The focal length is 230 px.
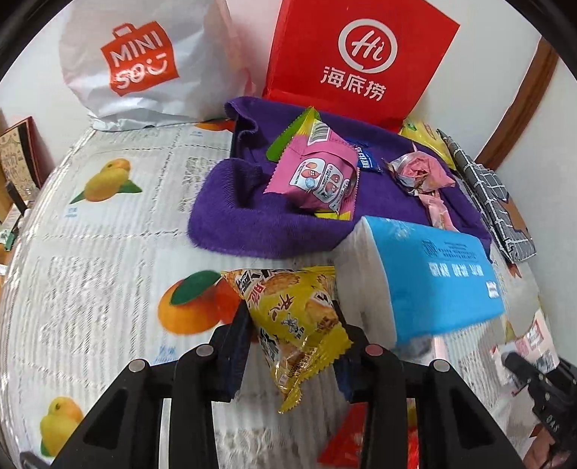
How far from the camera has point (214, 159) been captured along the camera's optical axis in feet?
0.75

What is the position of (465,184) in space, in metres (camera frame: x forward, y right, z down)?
(0.380, 0.377, -0.112)

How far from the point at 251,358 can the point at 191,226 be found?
0.10m

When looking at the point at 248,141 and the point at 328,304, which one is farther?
the point at 248,141

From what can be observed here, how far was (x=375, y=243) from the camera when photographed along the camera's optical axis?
134 mm

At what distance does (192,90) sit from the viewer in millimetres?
220

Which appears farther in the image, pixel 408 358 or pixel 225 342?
pixel 408 358

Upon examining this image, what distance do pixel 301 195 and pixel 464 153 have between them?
1.433 feet

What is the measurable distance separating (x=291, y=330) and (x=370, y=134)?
322 mm

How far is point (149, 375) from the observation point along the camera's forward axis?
0.06 metres

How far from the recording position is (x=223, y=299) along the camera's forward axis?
0.15m

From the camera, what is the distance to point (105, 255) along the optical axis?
0.14m

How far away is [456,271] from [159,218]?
23.7 centimetres

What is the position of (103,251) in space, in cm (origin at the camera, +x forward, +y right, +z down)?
(14.1, -14.8, 1.1)

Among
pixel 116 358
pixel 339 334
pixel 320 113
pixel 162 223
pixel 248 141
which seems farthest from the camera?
pixel 320 113

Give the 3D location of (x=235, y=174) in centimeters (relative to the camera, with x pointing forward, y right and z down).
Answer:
(17.0, -4.0, -4.6)

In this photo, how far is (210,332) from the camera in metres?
0.13

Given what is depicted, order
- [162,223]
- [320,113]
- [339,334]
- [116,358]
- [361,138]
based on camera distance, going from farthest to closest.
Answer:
[361,138] → [320,113] → [162,223] → [116,358] → [339,334]

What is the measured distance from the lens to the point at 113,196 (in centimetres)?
17.2

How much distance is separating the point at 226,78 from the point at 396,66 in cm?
23.1

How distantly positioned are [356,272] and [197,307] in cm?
10.9

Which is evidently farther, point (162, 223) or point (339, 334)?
point (162, 223)

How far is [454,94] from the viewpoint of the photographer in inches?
14.72
